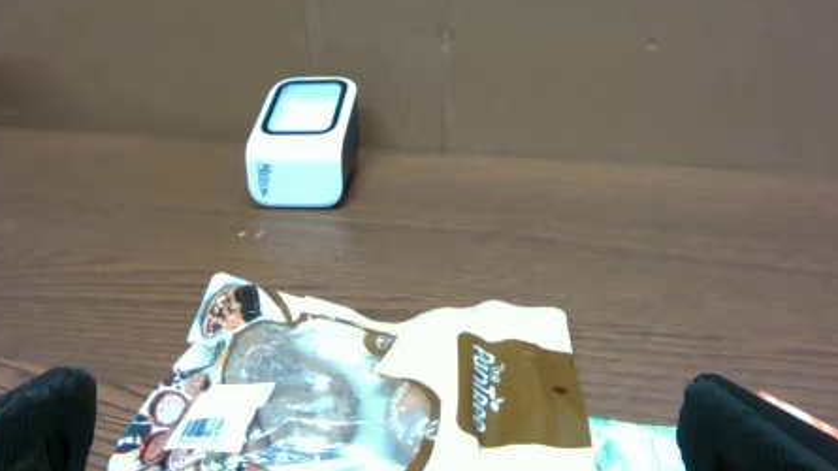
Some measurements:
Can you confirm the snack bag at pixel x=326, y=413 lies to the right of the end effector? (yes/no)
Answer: no
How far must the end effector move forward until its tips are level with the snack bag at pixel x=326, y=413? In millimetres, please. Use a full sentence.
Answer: For the fingertips to be even with the snack bag at pixel x=326, y=413, the arm must advance 159 mm.
